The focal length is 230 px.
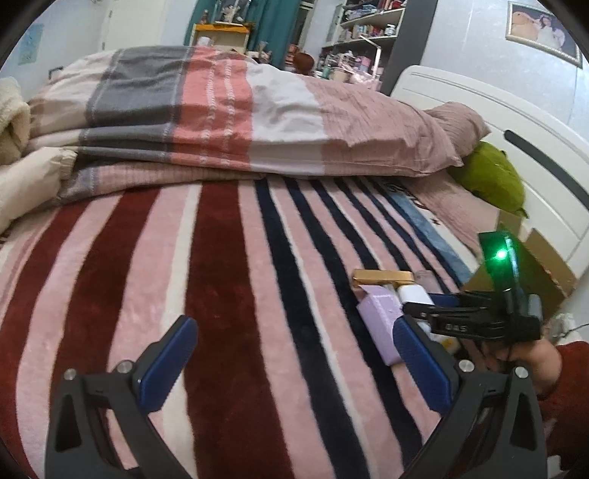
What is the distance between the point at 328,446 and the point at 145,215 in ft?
1.236

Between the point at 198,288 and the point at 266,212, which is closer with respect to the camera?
the point at 198,288

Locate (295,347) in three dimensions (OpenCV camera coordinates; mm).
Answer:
(1, 107, 213)

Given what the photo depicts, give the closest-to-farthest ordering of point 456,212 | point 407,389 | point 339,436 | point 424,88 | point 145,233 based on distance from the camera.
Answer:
point 339,436, point 407,389, point 145,233, point 456,212, point 424,88

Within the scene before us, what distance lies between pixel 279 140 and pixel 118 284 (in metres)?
0.380

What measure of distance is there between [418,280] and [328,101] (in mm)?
460

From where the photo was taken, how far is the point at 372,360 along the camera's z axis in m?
0.218

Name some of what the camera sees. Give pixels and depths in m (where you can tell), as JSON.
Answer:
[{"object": "green plush", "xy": [490, 178]}, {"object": "folded duvet", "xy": [229, 118], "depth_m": 0.407}, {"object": "white headboard", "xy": [524, 144]}]

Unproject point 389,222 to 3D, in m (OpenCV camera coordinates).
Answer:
(0.209, -0.040, 0.483)

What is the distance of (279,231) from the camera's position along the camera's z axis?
0.361 meters

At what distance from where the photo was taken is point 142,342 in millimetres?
169

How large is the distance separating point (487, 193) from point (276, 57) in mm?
2564

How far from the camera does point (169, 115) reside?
34.9 cm

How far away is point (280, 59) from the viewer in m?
2.089

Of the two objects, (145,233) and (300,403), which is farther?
(145,233)

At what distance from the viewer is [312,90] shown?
511mm

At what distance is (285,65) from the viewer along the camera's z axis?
217.8 centimetres

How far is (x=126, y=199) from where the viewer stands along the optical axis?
323 millimetres
